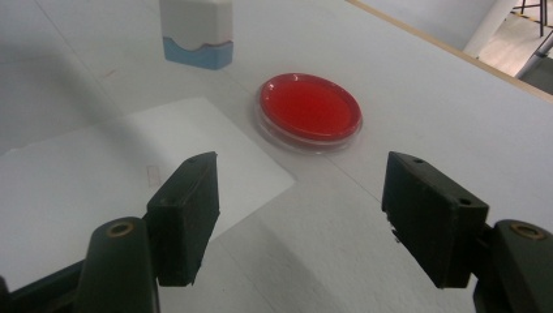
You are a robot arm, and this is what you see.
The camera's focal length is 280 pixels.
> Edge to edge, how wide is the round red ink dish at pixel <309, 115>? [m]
Somewhere near 0.071 m.
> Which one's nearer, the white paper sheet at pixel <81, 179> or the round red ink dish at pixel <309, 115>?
The white paper sheet sits closer.
